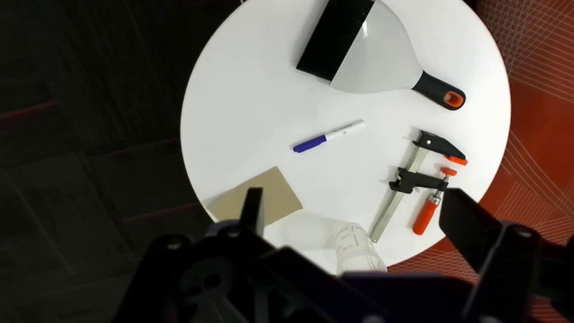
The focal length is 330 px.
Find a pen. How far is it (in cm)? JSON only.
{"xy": [341, 130], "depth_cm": 59.6}
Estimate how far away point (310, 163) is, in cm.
62.7
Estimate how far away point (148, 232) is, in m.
1.489
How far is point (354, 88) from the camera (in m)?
0.550
